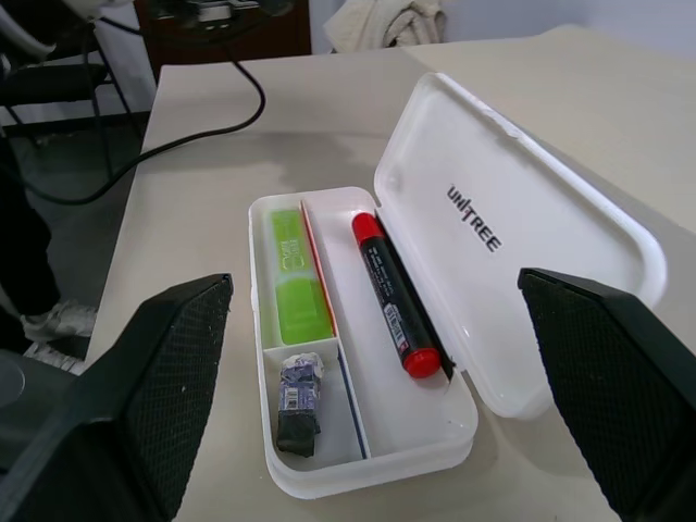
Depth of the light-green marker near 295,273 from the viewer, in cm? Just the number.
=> 23.9
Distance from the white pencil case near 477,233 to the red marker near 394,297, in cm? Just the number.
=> 5.3
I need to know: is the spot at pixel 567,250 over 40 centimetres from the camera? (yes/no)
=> no
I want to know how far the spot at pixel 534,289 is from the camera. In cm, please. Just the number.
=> 9.5
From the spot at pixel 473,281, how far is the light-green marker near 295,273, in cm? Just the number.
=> 9.5
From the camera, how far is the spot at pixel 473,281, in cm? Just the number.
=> 20.4
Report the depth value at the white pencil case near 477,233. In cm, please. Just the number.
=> 20.6
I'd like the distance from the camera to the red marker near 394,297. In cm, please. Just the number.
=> 22.3
